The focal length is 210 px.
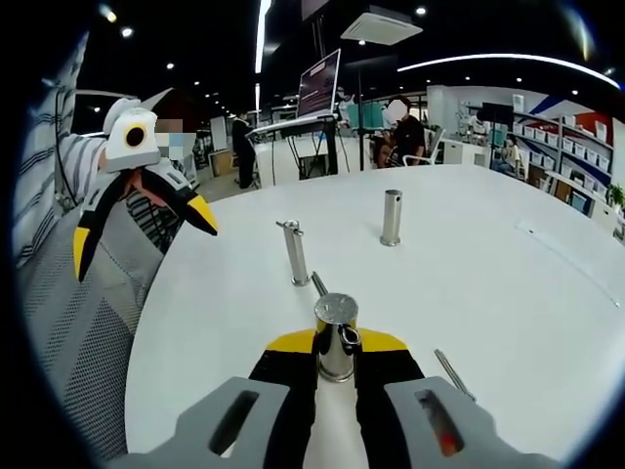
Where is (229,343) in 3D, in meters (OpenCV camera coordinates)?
(-0.076, 0.083, 0.137)

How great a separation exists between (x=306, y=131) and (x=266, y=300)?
63.3cm

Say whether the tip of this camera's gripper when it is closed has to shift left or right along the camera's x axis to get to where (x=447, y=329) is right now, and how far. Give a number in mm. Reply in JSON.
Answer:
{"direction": "right", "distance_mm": 92}

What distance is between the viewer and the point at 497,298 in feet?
0.47

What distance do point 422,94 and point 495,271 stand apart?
21.468 feet

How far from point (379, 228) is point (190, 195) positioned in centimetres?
24.3

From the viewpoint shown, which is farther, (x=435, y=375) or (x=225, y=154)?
(x=225, y=154)

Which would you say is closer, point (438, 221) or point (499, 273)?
point (499, 273)

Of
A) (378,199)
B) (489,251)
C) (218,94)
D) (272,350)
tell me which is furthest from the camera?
(218,94)

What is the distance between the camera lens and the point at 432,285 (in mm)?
176

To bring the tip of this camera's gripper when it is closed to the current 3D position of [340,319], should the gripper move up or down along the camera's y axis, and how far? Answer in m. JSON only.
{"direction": "up", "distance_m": 0.027}

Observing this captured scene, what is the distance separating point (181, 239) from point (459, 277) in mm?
419

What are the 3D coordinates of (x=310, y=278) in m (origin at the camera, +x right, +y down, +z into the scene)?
(-0.015, 0.039, 0.202)

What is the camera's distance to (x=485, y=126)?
2.69 meters

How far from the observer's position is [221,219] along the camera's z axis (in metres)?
0.36

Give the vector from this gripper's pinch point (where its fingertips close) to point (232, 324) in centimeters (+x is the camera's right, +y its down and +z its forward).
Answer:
(-8.4, 1.2, 2.9)

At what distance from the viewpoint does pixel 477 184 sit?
0.47 meters

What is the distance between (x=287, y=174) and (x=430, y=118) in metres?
5.07

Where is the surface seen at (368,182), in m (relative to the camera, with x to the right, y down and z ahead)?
(0.106, -0.141, 0.492)

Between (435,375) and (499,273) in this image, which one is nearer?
(435,375)

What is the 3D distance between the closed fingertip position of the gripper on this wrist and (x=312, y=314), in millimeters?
41

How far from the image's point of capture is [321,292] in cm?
18.2

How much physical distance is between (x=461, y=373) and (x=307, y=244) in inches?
8.57

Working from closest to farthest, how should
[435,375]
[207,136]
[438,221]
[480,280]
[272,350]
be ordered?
[272,350] < [435,375] < [480,280] < [438,221] < [207,136]

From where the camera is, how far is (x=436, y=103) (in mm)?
4296

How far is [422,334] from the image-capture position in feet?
0.43

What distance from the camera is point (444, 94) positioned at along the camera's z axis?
13.055ft
